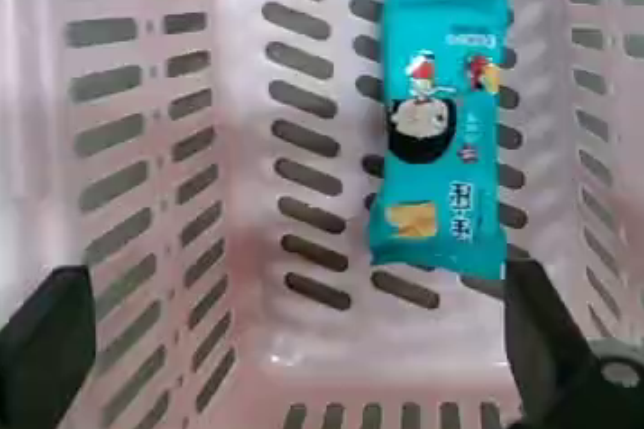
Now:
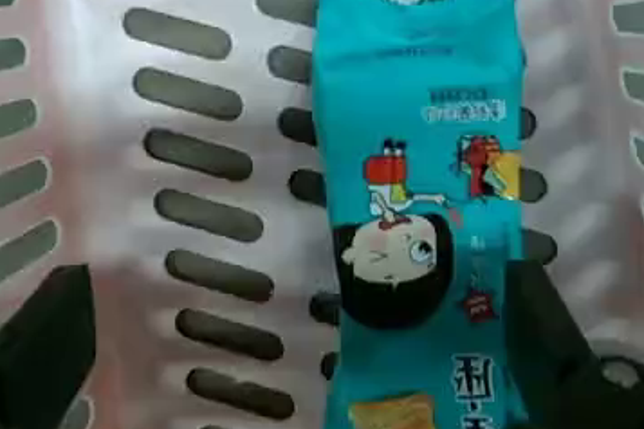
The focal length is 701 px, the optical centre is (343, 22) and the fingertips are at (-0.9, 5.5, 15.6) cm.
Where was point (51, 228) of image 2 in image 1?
[210, 92]
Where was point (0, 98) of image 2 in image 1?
[193, 8]
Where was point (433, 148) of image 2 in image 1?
[450, 59]
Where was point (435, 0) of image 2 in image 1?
out of view
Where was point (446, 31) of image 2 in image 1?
out of view
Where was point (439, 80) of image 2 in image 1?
[458, 20]
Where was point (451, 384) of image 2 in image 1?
[448, 199]
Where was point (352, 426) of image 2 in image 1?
[387, 219]
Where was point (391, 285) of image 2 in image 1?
[418, 138]
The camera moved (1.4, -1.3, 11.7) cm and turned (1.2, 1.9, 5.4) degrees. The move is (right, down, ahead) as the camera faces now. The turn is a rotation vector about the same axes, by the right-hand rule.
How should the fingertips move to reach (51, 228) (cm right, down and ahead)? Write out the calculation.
Same point in image 1: (210, 92)
Lens distortion: small
Corrected for the turn = (210, 92) rotated by (-1.2, -1.9, -5.4) degrees = (193, 121)
Parallax in x = 193 - 51 = 142 px
Pixels from centre = 193 - 343 = -150 px
Depth = (focal length · move right - pixels from centre · move ahead) / parallax = (701 · 1.4 - (-150) · 11.7) / 142 = (981.4 - (-1755)) / 142 = 2736.4 / 142 = 19.3 cm
Right of the camera = (x - centre x) · depth / focal length = (51 - 343) · 19.3 / 701 = -8.0 cm
Down from the camera = (y - centre y) · depth / focal length = (228 - 22) · 19.3 / 701 = 5.7 cm
From the fingertips = (right, down, depth) - fingertips = (-8.0, 5.7, 19.3) - (-0.9, 5.5, 15.6) = (-7.1, 0.2, 3.7) cm
Would the fingertips close on that exact spot? no
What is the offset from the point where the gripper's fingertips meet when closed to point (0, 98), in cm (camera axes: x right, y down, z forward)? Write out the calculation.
Same point in image 1: (193, 8)
Lens distortion: small
Corrected for the turn = (193, 8) rotated by (-1.2, -1.9, -5.4) degrees = (169, 38)
Parallax in x = 169 - 0 = 169 px
Pixels from centre = 169 - 343 = -174 px
Depth = (focal length · move right - pixels from centre · move ahead) / parallax = (701 · 1.4 - (-174) · 11.7) / 169 = (981.4 - (-2035.8)) / 169 = 3017.2 / 169 = 17.9 cm
Right of the camera = (x - centre x) · depth / focal length = (0 - 343) · 17.9 / 701 = -8.8 cm
Down from the camera = (y - centre y) · depth / focal length = (98 - 22) · 17.9 / 701 = 1.9 cm
From the fingertips = (right, down, depth) - fingertips = (-8.8, 1.9, 17.9) - (-0.9, 5.5, 15.6) = (-7.9, -3.6, 2.3) cm
Would the fingertips close on that exact spot? no
